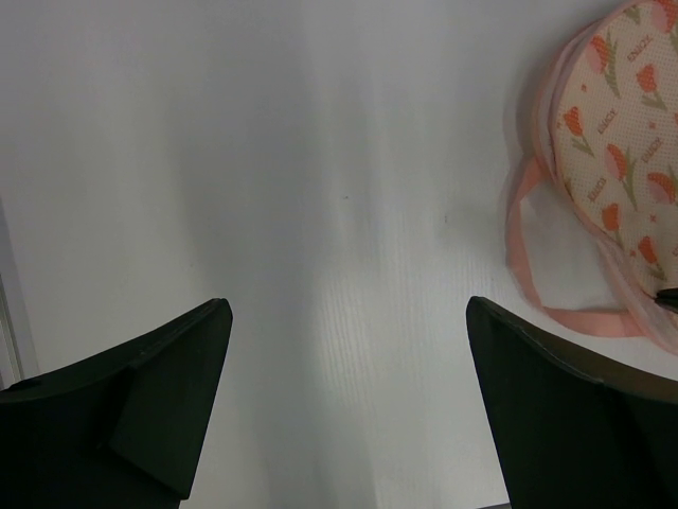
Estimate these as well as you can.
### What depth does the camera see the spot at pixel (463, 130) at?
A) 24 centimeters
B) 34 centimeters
B

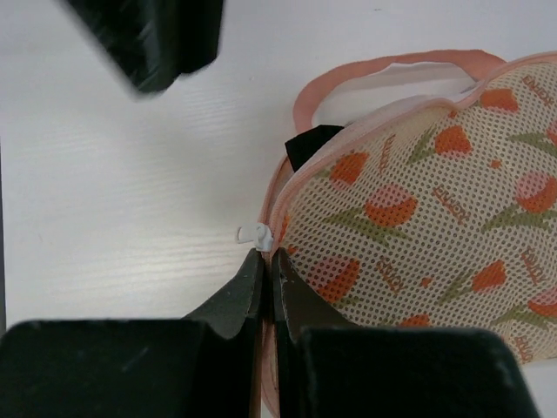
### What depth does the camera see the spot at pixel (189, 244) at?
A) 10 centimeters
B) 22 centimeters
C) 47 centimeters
B

